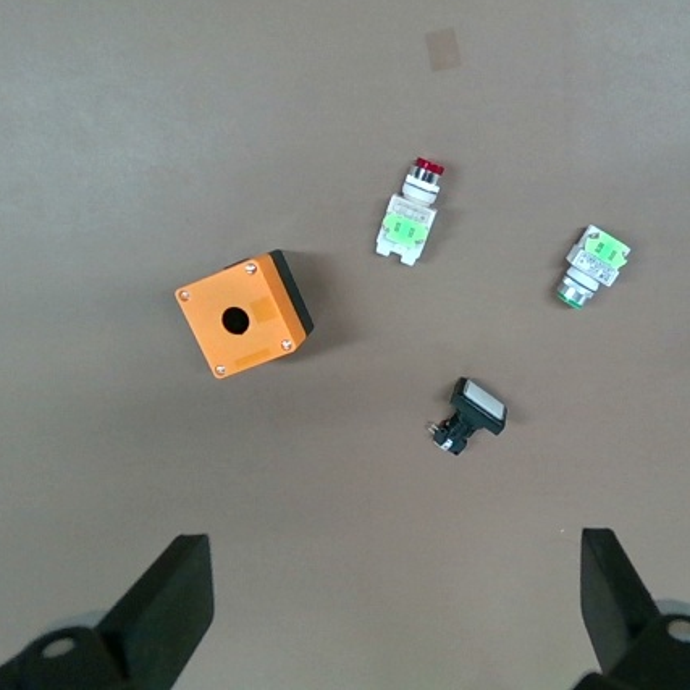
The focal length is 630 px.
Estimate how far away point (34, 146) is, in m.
0.514
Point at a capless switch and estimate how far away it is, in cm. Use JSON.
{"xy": [593, 264], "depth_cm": 49.4}
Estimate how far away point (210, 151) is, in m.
0.511
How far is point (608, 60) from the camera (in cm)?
48.4
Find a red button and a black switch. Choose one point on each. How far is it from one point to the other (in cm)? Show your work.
Red button: at (406, 214), depth ≈ 49.1 cm
Black switch: at (466, 414), depth ≈ 52.4 cm
Gap across the image ≈ 16.9 cm
Depth gap = 52.4 − 49.1 = 3.3 cm
Total distance = √(gap across the image² + depth gap²) = √(16.9² + 3.3²) = 17.2 cm
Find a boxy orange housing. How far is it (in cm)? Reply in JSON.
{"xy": [246, 314], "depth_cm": 49.4}
